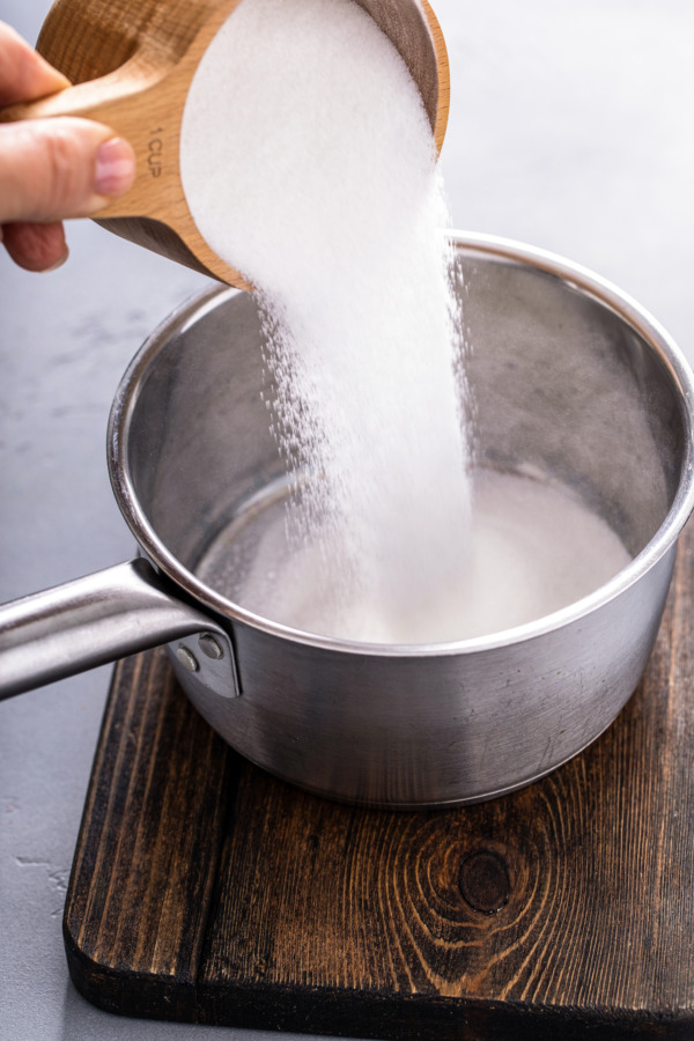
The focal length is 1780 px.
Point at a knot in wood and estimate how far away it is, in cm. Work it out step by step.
Pixel: (485, 881)
Opposite edges: (478, 850), (492, 914)
Span in pixels = √((492 − 478)² + (914 − 850)²) = 66 px
True span ≈ 1.6 cm
Depth = focal length × true span / span in pixels = 1780 × 1.6 / 66 = 43.2 cm
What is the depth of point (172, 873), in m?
0.445
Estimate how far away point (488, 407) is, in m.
0.550
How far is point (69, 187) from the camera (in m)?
0.383
